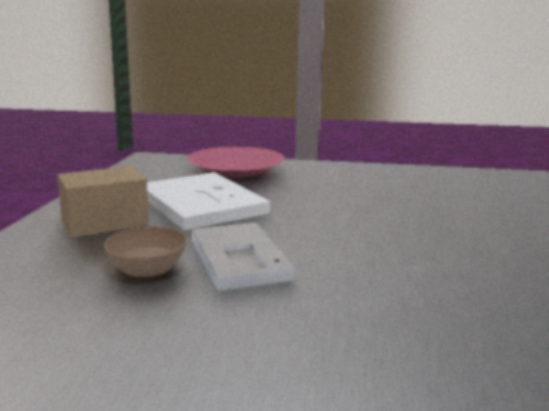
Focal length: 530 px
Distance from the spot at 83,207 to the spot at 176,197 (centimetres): 14.1 cm
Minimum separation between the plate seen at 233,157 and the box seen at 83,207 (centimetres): 17.0 cm
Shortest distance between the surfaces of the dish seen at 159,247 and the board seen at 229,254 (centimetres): 1.9 cm
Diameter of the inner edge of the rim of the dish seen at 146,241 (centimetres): 8.3 cm
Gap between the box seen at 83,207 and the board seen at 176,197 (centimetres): 2.8 cm
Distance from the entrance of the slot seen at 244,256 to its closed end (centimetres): 0.6 cm
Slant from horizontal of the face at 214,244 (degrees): 0°
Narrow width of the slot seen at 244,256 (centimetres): 3.4 cm
